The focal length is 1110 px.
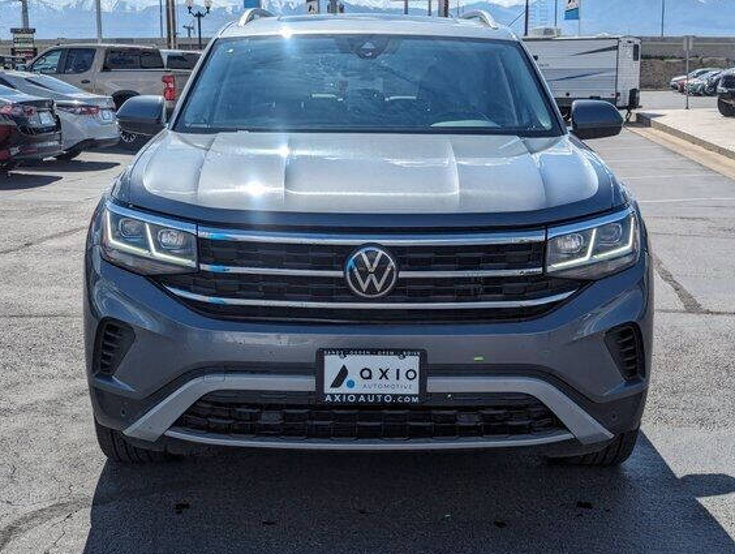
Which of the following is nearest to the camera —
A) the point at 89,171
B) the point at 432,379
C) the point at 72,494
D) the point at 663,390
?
the point at 432,379

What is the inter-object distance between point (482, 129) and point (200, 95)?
52.3 inches

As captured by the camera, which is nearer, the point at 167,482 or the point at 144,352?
the point at 144,352

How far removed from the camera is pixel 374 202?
354 centimetres

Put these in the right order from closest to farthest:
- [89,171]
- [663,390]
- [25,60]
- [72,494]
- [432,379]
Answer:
[432,379] → [72,494] → [663,390] → [89,171] → [25,60]

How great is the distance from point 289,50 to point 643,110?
34.3m

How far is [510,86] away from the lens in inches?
204

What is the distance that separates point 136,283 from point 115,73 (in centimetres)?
1810

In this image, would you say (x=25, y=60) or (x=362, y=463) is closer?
(x=362, y=463)

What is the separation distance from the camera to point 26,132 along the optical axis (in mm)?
14929

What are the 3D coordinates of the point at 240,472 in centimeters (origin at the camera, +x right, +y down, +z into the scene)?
(-50, 76, 431)

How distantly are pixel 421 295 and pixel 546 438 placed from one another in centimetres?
62

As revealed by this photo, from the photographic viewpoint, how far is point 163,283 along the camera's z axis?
3570 mm

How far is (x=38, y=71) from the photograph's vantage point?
21325 mm

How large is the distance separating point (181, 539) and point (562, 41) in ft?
100

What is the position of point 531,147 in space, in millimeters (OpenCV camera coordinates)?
(643, -507, 4356)

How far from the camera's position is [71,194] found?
13.3 meters

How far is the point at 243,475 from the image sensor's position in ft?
14.1

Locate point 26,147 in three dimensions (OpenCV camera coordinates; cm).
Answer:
(-463, -175, 1494)

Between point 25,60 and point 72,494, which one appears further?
point 25,60

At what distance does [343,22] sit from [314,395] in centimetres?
276

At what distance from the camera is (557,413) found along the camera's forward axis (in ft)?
11.6

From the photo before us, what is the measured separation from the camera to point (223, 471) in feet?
14.2
